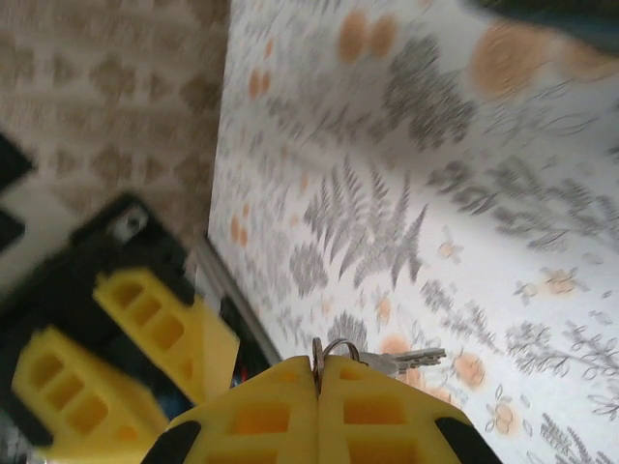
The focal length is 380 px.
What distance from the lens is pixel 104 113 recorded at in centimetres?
60.9

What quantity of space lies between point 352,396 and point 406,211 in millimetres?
187

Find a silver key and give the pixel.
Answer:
(406,361)

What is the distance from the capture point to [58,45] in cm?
55.2

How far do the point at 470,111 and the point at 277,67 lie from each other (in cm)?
27.9

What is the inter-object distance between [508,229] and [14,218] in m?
0.207

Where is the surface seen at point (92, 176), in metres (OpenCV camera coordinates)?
(-0.373, -0.094, 0.635)

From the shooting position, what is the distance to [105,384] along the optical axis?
4.86 inches

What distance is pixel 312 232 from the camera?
1.154ft

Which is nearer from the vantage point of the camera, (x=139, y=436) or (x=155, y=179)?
(x=139, y=436)

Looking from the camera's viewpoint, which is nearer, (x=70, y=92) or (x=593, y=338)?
(x=593, y=338)

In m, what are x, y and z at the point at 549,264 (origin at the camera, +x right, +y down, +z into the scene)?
(0.105, 0.015, 0.166)

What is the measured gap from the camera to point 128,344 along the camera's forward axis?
0.565 ft

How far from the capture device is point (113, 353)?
17.2cm

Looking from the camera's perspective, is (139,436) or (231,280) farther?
(231,280)

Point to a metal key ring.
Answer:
(332, 346)

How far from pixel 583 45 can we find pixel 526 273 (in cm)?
9.9

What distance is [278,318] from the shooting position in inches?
16.60

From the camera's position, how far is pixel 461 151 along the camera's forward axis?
207mm
